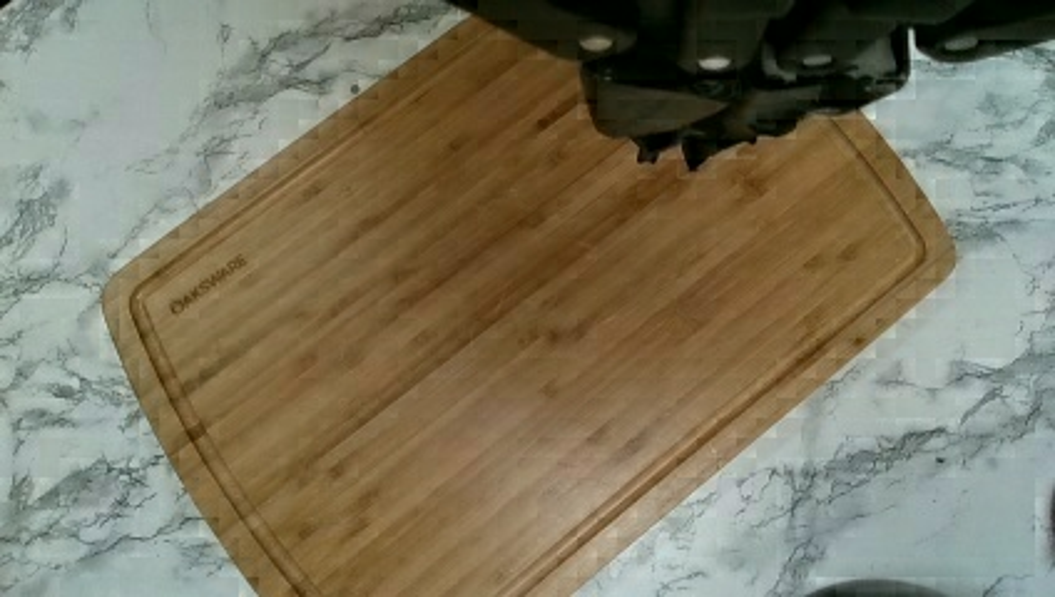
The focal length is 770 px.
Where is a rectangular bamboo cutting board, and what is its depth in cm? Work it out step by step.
Position in the image: (523, 337)
Endpoints: (369, 90), (672, 506)
Span in the image = sqrt((672 - 369)^2 + (506 - 90)^2) = 515 px
Physical span ≈ 29.6 cm
Depth = focal length * physical span / span in the image = 770 * 29.6 / 515 = 44.3 cm
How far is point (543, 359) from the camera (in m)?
0.421
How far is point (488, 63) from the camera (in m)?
0.461
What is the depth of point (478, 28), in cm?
46.7
